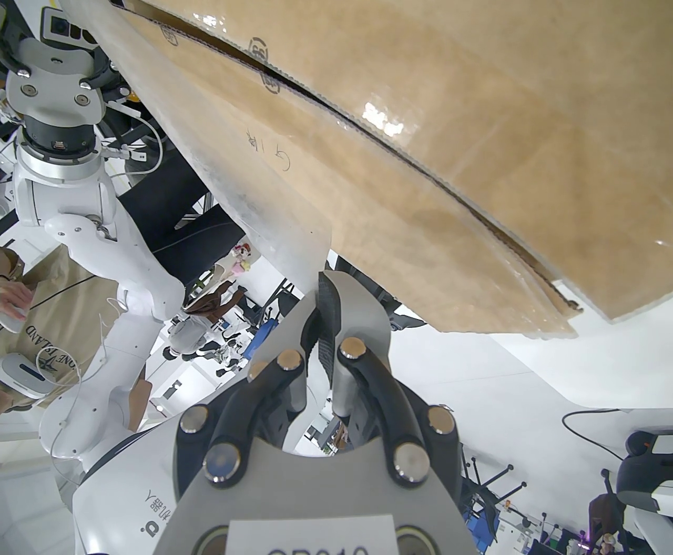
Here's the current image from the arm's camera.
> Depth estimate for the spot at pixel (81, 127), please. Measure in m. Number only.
0.227
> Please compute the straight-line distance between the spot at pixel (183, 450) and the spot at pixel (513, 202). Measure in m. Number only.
0.108
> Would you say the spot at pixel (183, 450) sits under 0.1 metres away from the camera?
yes
